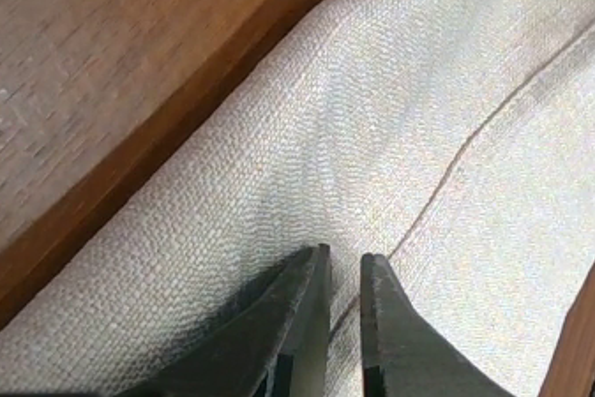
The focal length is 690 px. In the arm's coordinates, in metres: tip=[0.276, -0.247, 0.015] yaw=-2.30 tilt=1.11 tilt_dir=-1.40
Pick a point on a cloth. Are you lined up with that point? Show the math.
Cloth: pixel (426, 124)
Going straight down, the gripper lands at: (331, 263)
Offset right in the image ≈ 0.036 m
Offset up in the image ≈ 0.030 m
Image right, in the arm's axes = (cos(yaw), sin(yaw)) = (cos(-2.30), sin(-2.30)) = (-0.666, -0.746)
Image up, in the arm's axes = (-sin(yaw), cos(yaw)) = (0.746, -0.666)
Move = offset right · image right + offset up · image up = 0.036 · (-0.666, -0.746) + 0.030 · (0.746, -0.666) = (-0.002, -0.047) m
Goal = tip + move = (0.276, -0.247) + (-0.002, -0.047) = (0.274, -0.294) m
Length of the move = √((-0.002)² + (-0.047)²) = 0.047 m
Lined up (within 0.02 m)? 0.047 ≥ 0.02, so no
